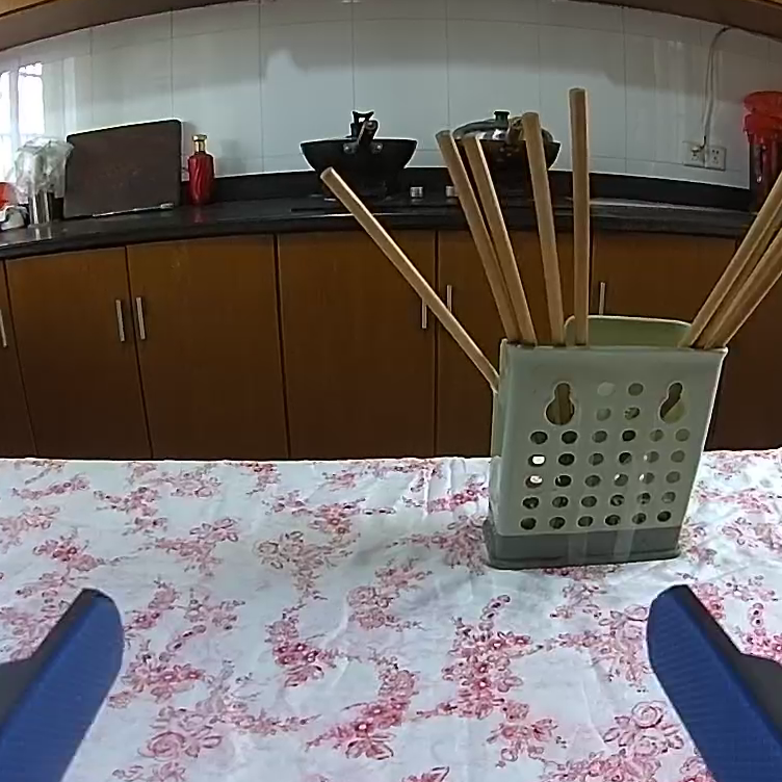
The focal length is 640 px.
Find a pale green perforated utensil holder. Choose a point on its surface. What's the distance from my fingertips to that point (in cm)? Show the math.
Where the fingertips would meet: at (385, 586), depth ~ 13.1 cm
Pale green perforated utensil holder: at (596, 447), depth ~ 35.0 cm
Forward = object depth - fingertip depth = 35.0 - 13.1 = 21.9 cm
Right of the fingertips ~ 11.9 cm
Down from the fingertips ~ -1.9 cm
Distance = sqrt(forward**2 + right**2 + down**2) = sqrt(21.9**2 + 11.9**2 + (-1.9)**2) = 25.0 cm
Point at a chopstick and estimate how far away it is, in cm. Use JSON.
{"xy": [775, 203], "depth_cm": 26.3}
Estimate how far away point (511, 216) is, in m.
1.41
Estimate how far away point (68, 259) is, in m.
1.44
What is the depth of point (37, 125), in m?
1.82
